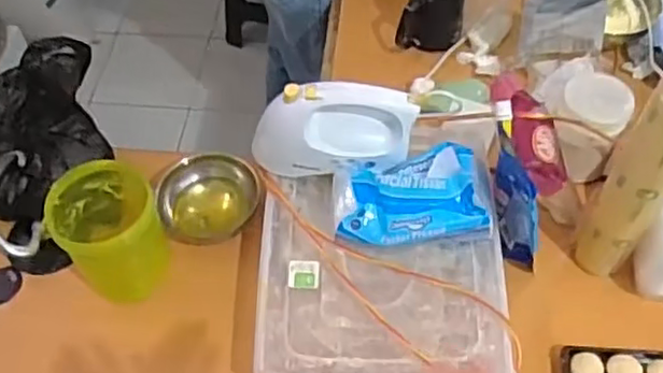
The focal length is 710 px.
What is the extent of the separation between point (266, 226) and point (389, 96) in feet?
0.718

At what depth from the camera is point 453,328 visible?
79.4cm

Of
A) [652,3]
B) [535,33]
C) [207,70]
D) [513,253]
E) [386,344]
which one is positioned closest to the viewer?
[386,344]

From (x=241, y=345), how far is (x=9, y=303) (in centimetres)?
29.5

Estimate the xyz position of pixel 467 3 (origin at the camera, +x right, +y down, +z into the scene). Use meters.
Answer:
(0.221, -0.296, 1.147)

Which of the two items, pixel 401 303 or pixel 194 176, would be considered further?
pixel 194 176

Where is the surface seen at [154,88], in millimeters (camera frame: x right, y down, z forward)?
(-504, -278, 2024)

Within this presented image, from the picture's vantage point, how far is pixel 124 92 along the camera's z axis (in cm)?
204.3

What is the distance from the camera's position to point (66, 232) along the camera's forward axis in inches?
33.57

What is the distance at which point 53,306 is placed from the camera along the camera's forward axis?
0.870 m

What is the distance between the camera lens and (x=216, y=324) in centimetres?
86.0

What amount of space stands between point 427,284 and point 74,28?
1.790 m

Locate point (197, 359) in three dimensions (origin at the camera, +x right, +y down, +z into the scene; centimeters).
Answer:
(-15.9, 20.5, 83.6)

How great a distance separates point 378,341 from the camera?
0.783 metres

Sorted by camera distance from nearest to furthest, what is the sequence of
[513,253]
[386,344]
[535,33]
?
[386,344]
[513,253]
[535,33]

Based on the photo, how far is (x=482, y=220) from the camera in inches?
32.00

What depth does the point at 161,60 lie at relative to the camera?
202.5cm

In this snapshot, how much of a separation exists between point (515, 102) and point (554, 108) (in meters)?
0.106

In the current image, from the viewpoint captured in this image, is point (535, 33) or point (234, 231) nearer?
point (234, 231)

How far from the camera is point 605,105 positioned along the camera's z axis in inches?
35.17

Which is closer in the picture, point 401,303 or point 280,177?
point 401,303

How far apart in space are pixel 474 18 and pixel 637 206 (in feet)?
1.608

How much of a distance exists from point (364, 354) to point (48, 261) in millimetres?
429
